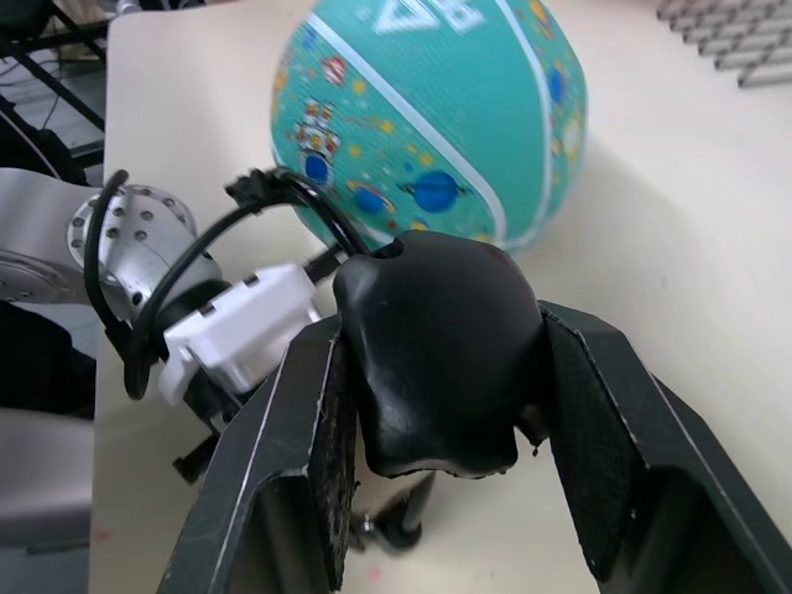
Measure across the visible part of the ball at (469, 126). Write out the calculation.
True span ≈ 15.6 cm
Edges: (271, 126), (585, 126)
Span in pixels = 585 - 271 = 314 px
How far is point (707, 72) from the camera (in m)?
0.443
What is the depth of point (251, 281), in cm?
18.8
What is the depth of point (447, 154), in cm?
20.4
